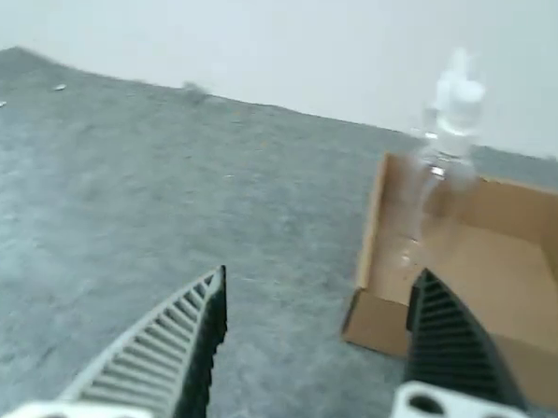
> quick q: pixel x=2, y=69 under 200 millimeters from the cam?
No.
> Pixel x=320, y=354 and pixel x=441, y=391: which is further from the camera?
Pixel x=320, y=354 is the more distant one.
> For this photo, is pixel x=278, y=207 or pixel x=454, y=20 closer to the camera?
It's pixel x=278, y=207.
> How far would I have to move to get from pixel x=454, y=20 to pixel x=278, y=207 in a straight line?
~299 millimeters
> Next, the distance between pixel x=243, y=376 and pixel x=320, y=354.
That's roughly 44 millimeters.
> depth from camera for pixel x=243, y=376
224 millimeters from the camera.
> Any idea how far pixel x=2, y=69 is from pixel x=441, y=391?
Looks like 587 millimeters.
